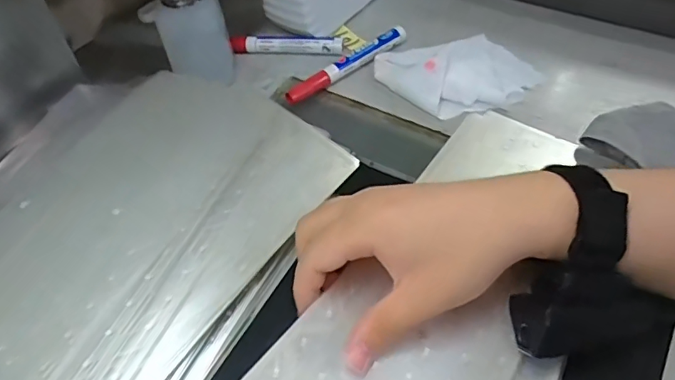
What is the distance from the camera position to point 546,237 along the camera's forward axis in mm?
258

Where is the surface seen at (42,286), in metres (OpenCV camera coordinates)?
(-0.172, 0.056, 0.294)

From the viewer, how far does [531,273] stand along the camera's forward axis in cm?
28.7

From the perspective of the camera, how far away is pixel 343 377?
0.891 feet

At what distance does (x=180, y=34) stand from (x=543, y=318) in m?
0.368

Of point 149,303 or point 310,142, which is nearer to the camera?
point 149,303

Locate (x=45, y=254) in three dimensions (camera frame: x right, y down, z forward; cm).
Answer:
(-17.7, 3.9, 30.7)

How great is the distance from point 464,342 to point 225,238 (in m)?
0.162

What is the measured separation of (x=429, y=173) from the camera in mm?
381

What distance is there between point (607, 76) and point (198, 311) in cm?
40.7

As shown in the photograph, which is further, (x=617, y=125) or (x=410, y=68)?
(x=410, y=68)

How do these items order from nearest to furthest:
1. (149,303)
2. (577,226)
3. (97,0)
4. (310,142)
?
(577,226)
(149,303)
(310,142)
(97,0)

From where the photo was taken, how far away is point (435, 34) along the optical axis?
514mm

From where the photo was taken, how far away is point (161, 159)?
0.355 m

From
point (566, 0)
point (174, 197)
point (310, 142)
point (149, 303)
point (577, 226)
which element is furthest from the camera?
point (566, 0)

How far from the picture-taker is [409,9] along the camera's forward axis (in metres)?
0.529

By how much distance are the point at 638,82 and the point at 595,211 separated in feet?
0.830

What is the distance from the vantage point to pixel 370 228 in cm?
26.5

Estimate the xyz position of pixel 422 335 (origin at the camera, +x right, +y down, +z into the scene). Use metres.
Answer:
(0.049, 0.084, 0.290)

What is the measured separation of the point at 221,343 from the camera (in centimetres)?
30.5

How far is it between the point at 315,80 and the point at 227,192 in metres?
0.165

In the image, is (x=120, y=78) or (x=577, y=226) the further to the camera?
(x=120, y=78)

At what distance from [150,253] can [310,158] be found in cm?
13.5
